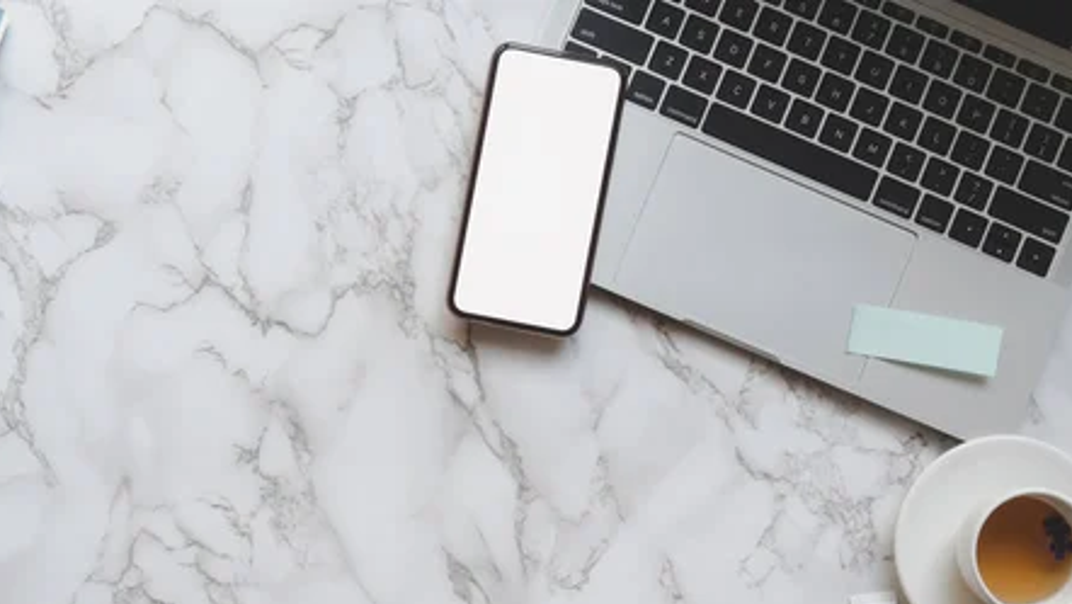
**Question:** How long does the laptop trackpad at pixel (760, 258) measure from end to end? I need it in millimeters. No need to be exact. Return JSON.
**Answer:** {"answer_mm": 134}

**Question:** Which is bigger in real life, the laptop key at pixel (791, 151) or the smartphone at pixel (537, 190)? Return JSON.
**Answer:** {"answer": "smartphone"}

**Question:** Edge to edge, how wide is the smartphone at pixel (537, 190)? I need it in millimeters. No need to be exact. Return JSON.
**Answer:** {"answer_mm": 68}

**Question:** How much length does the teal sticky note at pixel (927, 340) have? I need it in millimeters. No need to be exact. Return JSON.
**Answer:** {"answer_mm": 77}

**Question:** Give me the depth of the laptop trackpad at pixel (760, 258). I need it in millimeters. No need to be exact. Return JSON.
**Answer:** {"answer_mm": 1123}

